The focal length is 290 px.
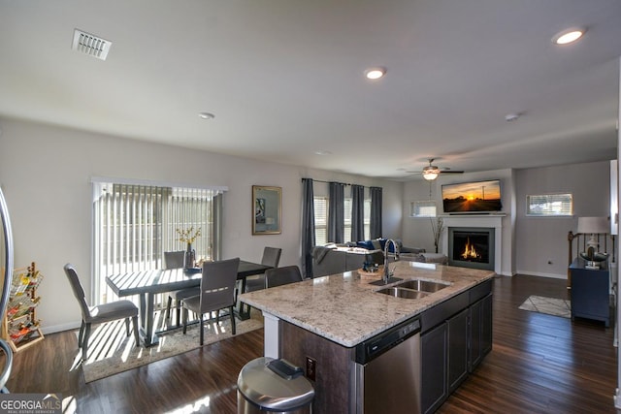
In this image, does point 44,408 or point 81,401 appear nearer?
point 44,408

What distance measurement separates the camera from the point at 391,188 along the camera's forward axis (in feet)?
31.1

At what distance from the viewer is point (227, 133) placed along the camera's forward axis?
4043 mm

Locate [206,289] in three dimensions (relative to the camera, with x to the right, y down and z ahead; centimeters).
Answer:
(-123, 98, 339)

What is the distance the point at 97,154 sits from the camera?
408 cm

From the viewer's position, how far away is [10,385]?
257 centimetres

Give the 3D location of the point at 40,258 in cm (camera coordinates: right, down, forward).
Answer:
(-347, 66, 369)

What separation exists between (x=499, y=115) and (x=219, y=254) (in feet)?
15.6

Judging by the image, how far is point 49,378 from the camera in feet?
8.80

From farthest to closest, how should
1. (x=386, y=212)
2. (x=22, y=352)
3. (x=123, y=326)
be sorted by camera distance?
(x=386, y=212), (x=123, y=326), (x=22, y=352)

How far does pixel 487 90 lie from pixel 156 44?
281cm

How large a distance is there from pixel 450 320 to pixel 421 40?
6.96ft

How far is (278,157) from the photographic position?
5746mm

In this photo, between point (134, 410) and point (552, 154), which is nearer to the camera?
point (134, 410)

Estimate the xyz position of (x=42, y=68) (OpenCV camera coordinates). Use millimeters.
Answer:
(-2123, -1098, 2271)

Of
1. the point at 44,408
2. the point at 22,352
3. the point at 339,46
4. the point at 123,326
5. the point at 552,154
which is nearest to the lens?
the point at 44,408

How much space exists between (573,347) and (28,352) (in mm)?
6211

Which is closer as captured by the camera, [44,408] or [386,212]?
[44,408]

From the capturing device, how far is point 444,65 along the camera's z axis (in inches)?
88.4

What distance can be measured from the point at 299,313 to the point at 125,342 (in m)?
2.84

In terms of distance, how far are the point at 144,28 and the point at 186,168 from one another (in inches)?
132

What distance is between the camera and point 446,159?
596 cm

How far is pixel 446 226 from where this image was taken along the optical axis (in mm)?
8320
